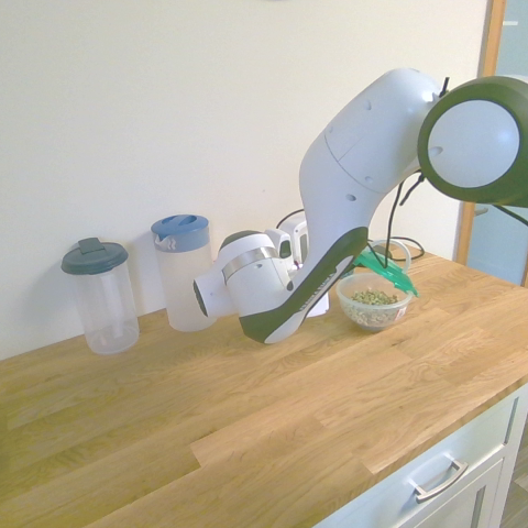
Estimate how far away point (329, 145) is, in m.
0.481
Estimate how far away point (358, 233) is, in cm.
52.8
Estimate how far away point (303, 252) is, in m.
0.805
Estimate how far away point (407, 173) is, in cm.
47.0
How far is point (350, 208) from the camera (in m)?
0.507
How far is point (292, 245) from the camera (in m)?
0.777
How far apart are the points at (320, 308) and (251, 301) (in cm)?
25.6
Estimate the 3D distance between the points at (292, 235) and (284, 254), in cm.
3.7
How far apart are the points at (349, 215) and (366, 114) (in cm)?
11.7
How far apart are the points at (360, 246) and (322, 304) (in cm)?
33.4
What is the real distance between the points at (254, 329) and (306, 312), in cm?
8.0
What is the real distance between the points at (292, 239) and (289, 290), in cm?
19.6
